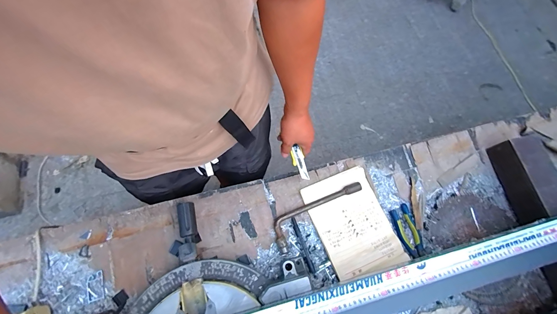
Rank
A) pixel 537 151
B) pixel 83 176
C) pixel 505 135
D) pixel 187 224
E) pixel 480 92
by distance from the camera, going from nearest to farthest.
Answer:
pixel 187 224 < pixel 537 151 < pixel 505 135 < pixel 83 176 < pixel 480 92

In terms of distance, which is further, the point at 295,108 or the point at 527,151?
the point at 527,151

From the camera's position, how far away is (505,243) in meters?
0.547

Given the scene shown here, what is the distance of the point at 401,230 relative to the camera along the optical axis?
67.2 cm

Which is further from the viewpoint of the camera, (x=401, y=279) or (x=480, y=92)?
(x=480, y=92)

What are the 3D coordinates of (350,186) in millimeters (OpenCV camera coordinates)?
(183, 75, 673)

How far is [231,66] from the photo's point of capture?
276 millimetres

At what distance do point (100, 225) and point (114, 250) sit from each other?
72mm

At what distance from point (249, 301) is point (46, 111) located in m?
0.473

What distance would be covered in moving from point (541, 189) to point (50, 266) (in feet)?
3.819

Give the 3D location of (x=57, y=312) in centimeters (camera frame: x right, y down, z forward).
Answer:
(-48.0, 33.7, 57.3)

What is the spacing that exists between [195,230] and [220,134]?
257mm

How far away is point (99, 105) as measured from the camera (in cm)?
24.9

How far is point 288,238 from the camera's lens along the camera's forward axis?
647mm

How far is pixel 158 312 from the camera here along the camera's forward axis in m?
0.517

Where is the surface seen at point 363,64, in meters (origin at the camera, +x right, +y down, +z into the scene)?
(0.538, -0.579, 1.664)

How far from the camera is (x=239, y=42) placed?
250 millimetres

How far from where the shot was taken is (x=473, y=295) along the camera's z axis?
0.644m

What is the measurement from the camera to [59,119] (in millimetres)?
242

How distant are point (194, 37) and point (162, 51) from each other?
0.029 metres

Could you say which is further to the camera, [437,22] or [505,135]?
[437,22]

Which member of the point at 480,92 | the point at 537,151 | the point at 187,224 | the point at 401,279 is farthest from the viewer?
the point at 480,92

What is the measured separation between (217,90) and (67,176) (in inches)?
60.20
